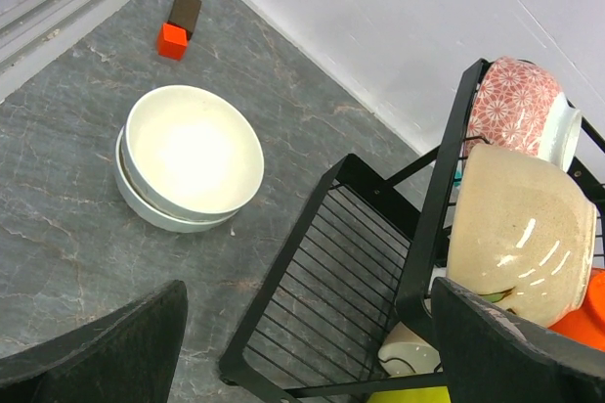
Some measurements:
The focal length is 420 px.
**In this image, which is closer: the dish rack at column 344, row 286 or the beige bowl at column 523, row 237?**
The beige bowl

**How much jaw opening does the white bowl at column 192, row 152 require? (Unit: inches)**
4.5 inches

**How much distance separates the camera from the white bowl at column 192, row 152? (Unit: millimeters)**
345 millimeters

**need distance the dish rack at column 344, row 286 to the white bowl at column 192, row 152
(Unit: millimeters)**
245 millimeters

